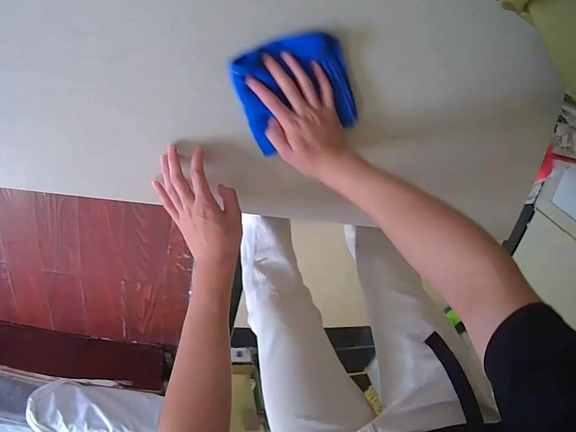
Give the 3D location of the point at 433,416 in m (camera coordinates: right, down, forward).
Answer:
(0.210, 0.274, 0.416)

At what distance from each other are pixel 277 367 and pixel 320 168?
31.6 cm

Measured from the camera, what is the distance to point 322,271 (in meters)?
1.115

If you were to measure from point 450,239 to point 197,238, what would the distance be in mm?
305

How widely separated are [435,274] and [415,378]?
25.2 centimetres

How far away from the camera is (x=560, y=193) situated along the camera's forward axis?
4.471 feet

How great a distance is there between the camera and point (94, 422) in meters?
0.911

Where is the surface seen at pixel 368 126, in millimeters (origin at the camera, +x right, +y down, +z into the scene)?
(122, -130, 515)

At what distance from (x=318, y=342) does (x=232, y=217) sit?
275 millimetres

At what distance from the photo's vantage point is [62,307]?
3.717ft

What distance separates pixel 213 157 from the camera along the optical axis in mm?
493

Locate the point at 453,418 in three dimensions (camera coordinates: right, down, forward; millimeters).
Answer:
(235, 274, 402)

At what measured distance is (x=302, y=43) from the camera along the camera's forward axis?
41.8 cm

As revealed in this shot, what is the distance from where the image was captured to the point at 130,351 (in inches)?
49.11

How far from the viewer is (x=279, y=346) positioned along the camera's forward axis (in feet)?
1.851

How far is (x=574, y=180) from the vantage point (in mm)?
1282

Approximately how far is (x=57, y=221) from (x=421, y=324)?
3.427ft
